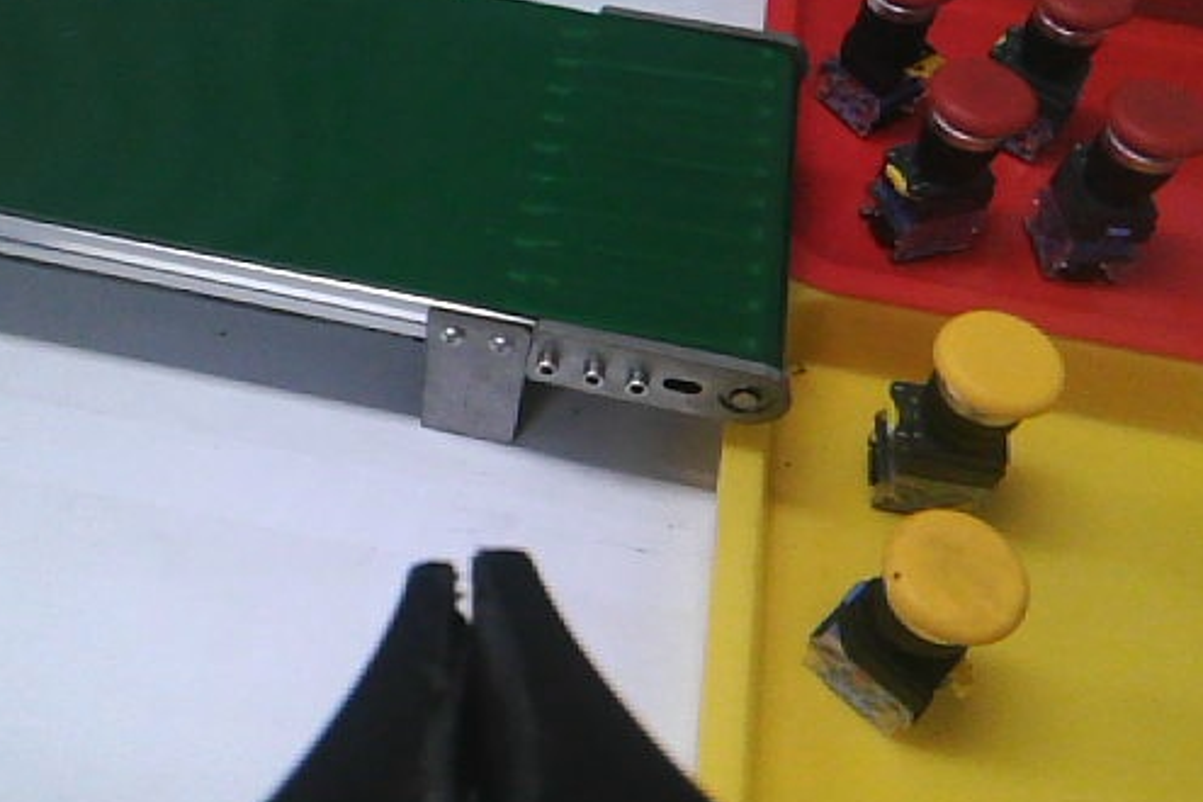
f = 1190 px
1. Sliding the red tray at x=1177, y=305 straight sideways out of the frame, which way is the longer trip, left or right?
left
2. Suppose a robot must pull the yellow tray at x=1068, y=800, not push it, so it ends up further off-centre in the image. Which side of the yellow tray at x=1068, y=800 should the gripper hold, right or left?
right
